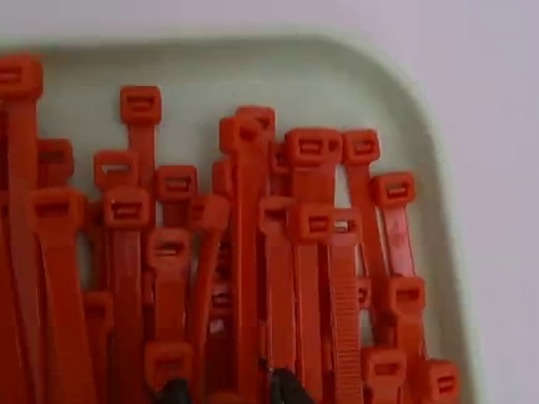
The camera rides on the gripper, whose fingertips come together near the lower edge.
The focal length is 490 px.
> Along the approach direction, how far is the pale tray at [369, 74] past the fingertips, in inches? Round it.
2 inches
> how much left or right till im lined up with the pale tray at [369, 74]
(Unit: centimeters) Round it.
3 centimeters right
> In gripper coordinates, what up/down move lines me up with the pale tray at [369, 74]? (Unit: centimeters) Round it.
5 centimeters up
